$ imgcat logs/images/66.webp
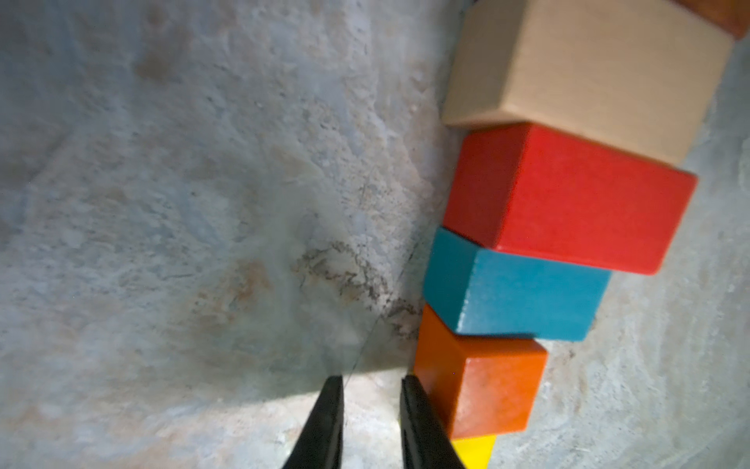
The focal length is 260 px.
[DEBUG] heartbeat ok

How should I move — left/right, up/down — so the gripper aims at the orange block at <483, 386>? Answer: right: 1.3 in / up: 0.7 in
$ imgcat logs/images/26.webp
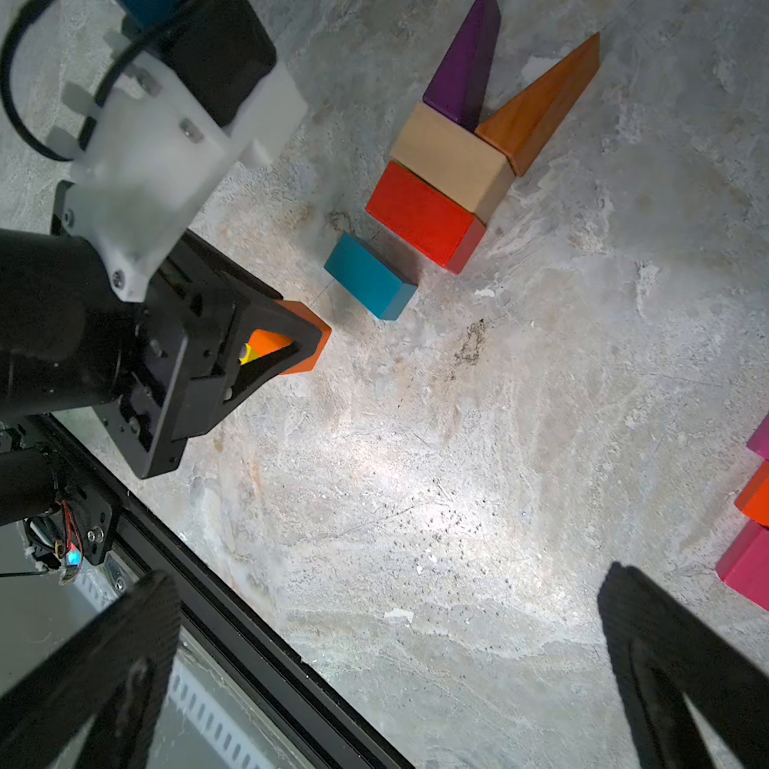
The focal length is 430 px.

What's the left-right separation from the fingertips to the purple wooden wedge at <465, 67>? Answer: right: 1.6 in
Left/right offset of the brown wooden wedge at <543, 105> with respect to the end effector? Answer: right: 3.0 in
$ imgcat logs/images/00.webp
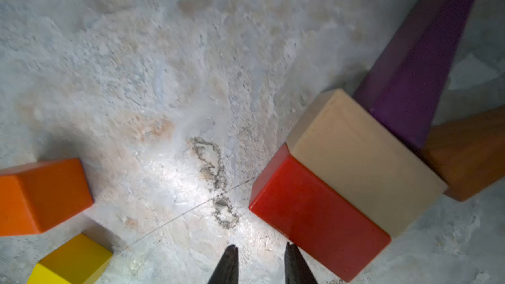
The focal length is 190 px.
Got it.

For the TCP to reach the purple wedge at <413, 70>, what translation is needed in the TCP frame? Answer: right: 2.3 in / up: 3.3 in / forward: 0.7 in
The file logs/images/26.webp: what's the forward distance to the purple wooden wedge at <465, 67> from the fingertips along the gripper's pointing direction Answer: 8.2 in
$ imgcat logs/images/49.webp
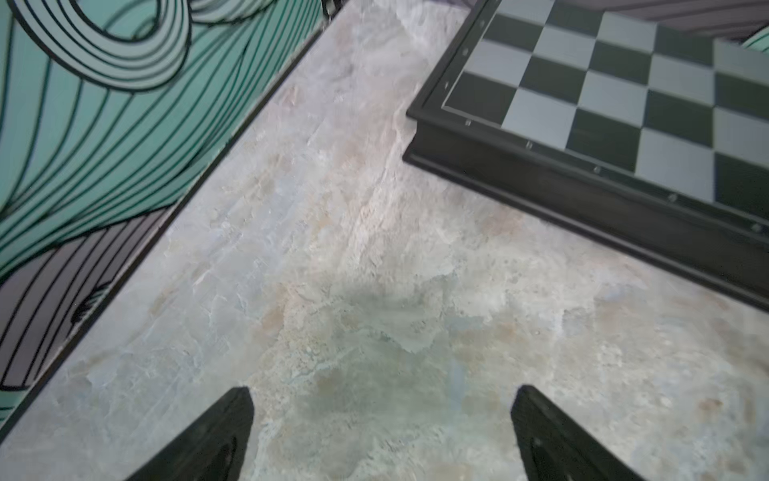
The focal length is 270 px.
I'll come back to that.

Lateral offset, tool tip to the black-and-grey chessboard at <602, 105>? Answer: right: 5.9 in
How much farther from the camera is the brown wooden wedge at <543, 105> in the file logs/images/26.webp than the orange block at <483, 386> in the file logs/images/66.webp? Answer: 5.4 in
